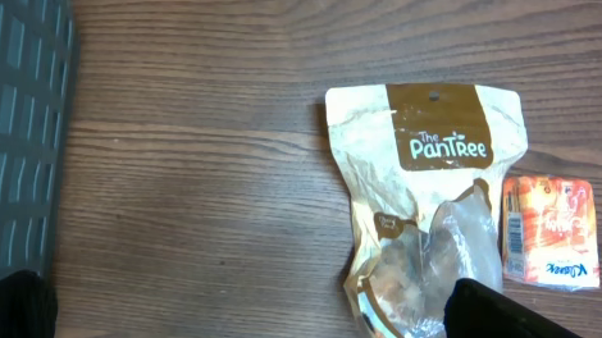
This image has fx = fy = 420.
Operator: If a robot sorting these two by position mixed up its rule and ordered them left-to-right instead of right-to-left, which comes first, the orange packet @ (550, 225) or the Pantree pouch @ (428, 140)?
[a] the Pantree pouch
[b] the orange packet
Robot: [a]
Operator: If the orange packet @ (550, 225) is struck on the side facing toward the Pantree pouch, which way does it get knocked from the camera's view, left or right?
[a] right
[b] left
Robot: [a]
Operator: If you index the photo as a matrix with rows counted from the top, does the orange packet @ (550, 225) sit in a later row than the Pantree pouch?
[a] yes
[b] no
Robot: [a]
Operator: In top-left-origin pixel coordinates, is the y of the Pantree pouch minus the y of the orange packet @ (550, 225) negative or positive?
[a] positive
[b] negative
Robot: [b]
